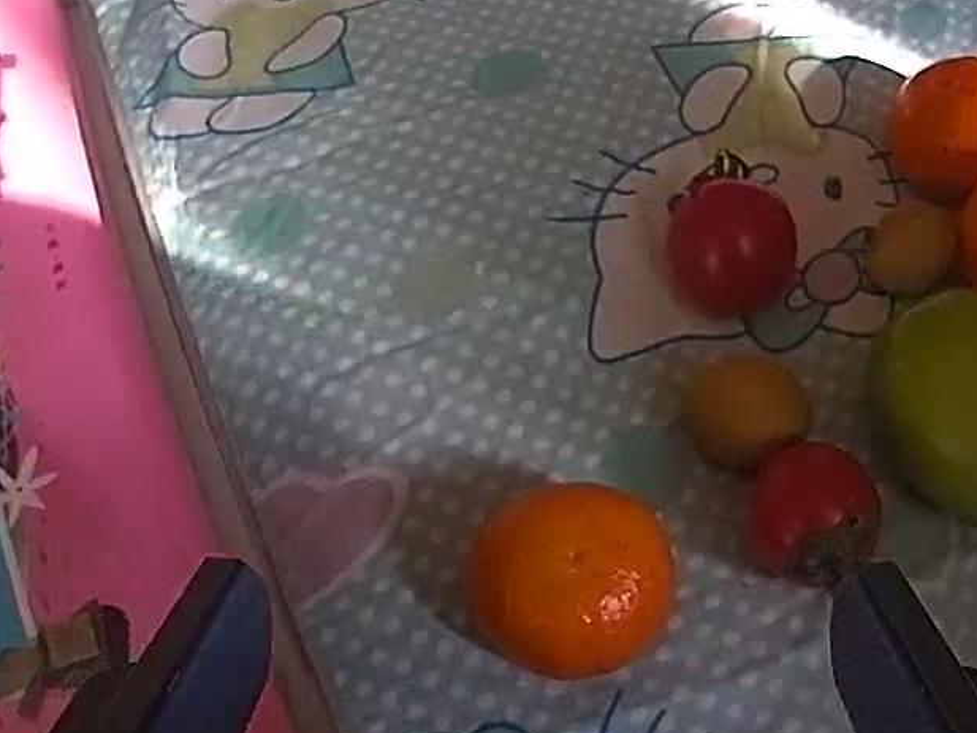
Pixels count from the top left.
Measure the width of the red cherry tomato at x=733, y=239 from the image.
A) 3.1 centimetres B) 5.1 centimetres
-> A
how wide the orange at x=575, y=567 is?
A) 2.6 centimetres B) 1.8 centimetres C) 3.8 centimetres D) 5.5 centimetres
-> C
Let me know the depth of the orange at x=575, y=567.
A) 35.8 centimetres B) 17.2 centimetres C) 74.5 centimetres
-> B
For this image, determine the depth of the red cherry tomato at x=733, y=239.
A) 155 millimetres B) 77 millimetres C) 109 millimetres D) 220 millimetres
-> D
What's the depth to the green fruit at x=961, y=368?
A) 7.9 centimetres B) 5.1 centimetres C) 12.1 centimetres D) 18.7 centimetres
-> D
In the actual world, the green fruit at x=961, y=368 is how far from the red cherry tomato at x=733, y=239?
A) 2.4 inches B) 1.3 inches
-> A
